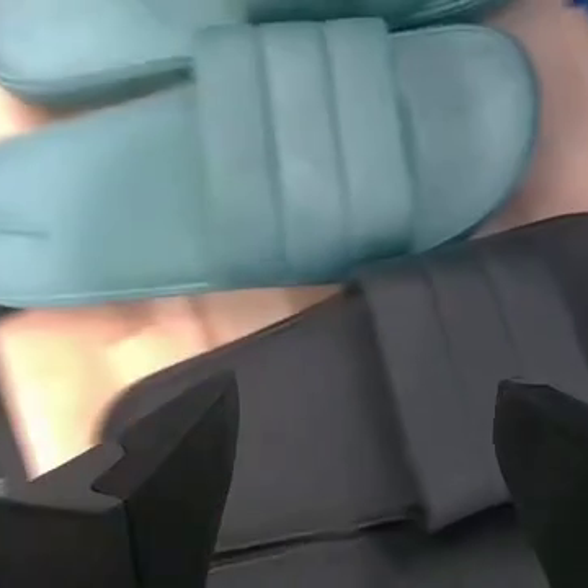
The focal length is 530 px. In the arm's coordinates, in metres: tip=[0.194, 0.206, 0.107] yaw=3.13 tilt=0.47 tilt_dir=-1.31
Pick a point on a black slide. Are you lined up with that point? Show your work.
Black slide: pixel (443, 383)
Spot straight below the gripper: (373, 369)
Offset right in the picture: about 0.023 m
Offset up in the picture: about -0.004 m
Picture right, in the arm's axes = (cos(yaw), sin(yaw)) = (cos(3.13), sin(3.13)) = (-1.000, 0.012)
Picture up, in the arm's axes = (-sin(yaw), cos(yaw)) = (-0.012, -1.000)
Move = offset right * picture right + offset up * picture up = 0.023 * (-1.000, 0.012) + (-0.004) * (-0.012, -1.000) = (-0.023, 0.004) m
Goal = tip + move = (0.194, 0.206) + (-0.023, 0.004) = (0.171, 0.210) m
Distance to move = sqrt((-0.023)^2 + 0.004^2) = 0.023 m
Lined up (within 0.02 m)? 0.023 >= 0.02, so no
